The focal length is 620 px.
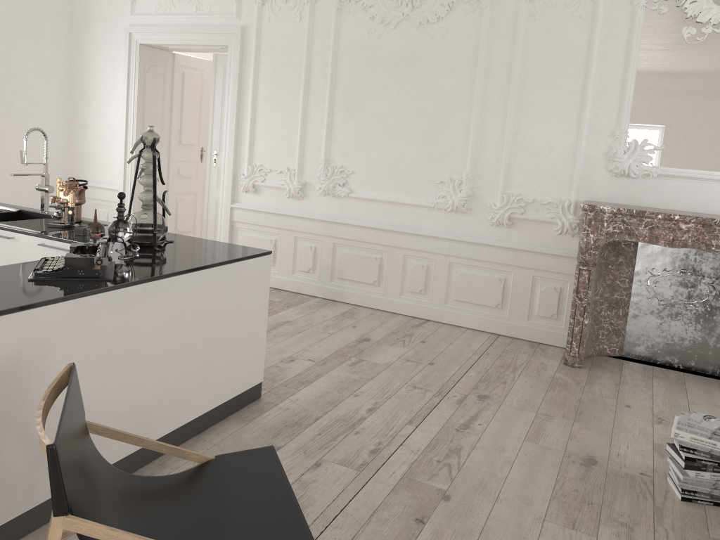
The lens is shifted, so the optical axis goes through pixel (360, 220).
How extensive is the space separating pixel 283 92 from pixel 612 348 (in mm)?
3785

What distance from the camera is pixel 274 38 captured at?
6.12 meters

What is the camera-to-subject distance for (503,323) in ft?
17.5

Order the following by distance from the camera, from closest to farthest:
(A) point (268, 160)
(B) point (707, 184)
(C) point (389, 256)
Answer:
(B) point (707, 184), (C) point (389, 256), (A) point (268, 160)

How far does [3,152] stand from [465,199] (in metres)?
4.97

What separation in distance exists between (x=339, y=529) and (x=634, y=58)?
401 cm

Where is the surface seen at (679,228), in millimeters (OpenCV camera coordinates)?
(2223, 60, 4325)

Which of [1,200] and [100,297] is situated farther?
[1,200]

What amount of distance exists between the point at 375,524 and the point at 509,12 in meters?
4.12

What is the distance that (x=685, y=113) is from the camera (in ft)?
15.3

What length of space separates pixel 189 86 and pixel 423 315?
4.15 m

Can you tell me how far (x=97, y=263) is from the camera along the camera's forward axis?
2.56m

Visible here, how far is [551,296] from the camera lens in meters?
5.16

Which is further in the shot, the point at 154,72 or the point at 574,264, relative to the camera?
the point at 154,72

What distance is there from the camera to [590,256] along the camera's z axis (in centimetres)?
459

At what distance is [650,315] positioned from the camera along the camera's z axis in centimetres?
497

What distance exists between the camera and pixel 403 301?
226 inches

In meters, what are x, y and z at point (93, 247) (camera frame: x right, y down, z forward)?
(-1.20, 0.12, 2.81)

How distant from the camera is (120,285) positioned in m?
2.56

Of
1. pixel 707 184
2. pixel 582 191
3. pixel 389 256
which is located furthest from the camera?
pixel 389 256

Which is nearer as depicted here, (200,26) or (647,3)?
(647,3)

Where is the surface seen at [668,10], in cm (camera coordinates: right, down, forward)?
(231, -158, 467)

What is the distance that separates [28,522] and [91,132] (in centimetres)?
573
